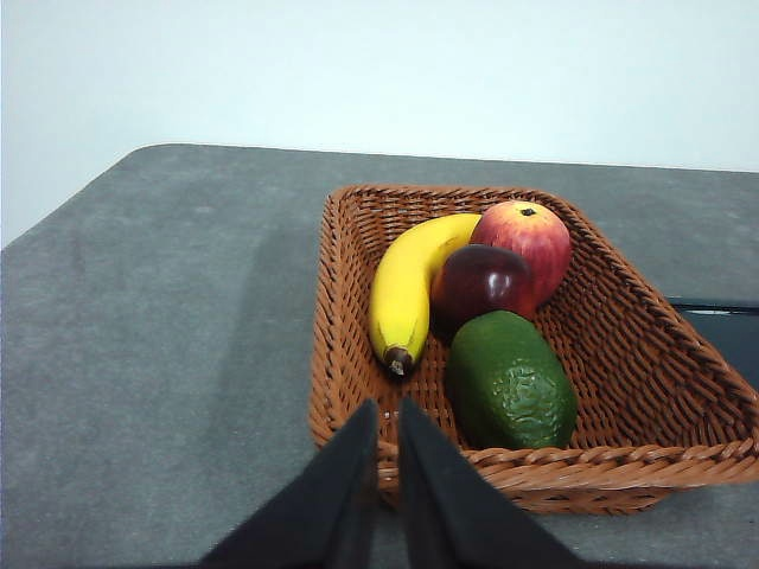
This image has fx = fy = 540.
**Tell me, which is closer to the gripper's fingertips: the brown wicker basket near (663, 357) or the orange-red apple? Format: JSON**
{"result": "brown wicker basket"}

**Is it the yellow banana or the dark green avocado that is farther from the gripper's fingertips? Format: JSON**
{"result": "yellow banana"}

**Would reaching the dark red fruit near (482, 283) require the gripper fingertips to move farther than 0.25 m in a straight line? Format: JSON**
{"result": false}

